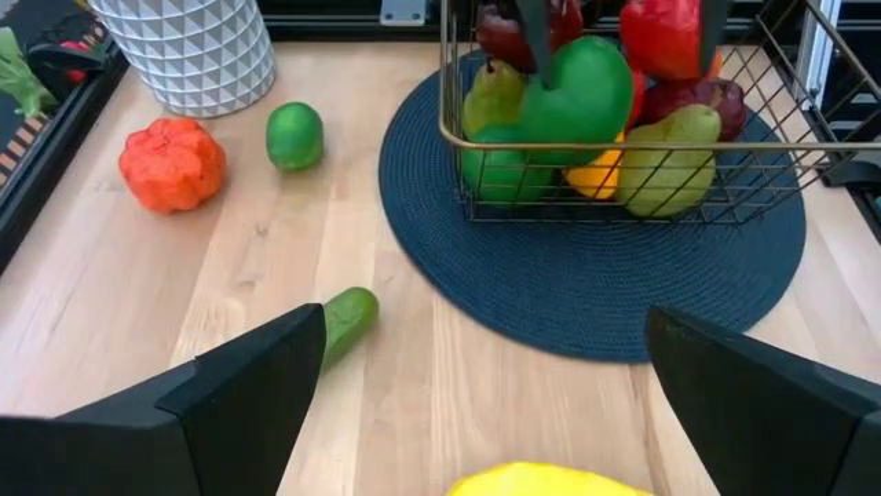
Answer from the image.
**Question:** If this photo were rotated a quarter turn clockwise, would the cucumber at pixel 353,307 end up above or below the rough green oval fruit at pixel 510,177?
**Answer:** above

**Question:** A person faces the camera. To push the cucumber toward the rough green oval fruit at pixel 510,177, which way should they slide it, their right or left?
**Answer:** left

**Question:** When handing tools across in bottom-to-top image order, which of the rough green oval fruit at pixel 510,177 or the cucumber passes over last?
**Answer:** the rough green oval fruit

